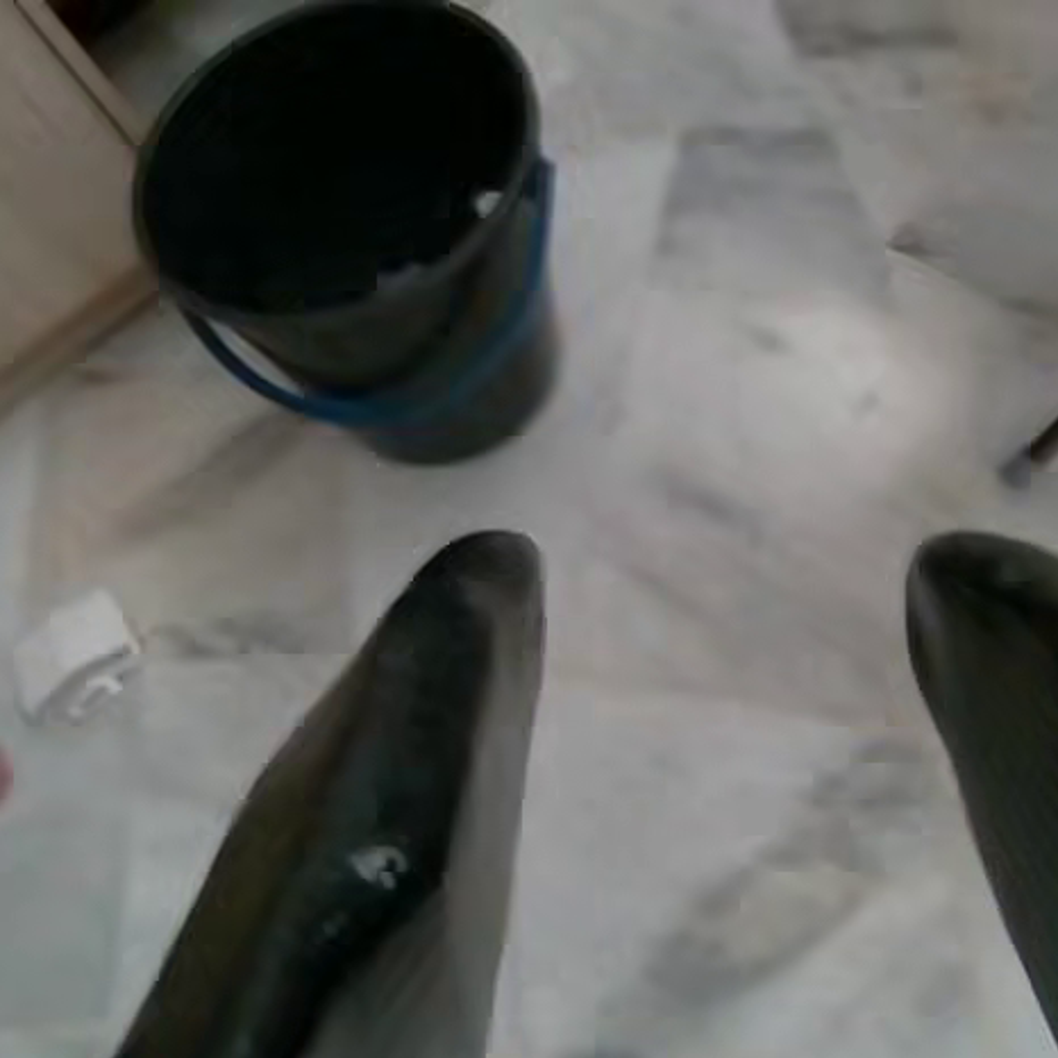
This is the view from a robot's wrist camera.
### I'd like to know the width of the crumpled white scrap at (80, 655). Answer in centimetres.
around 10.9 cm

